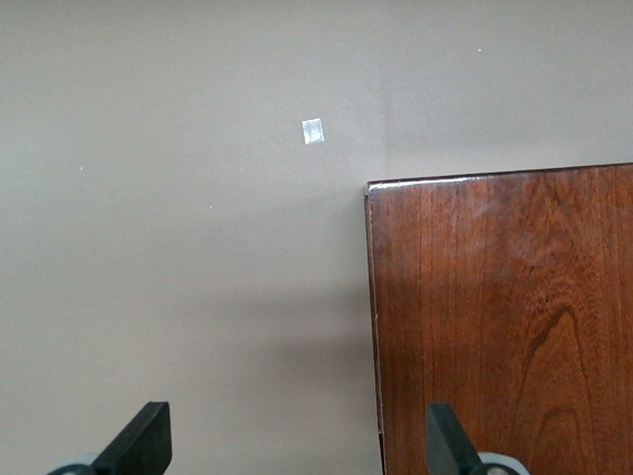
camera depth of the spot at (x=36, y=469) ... 63.3 centimetres
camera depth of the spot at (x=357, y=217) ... 56.4 centimetres
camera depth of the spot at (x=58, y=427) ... 62.4 centimetres
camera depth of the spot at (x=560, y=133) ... 53.6 centimetres
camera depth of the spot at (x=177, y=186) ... 57.7 centimetres
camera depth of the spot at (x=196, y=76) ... 56.1 centimetres
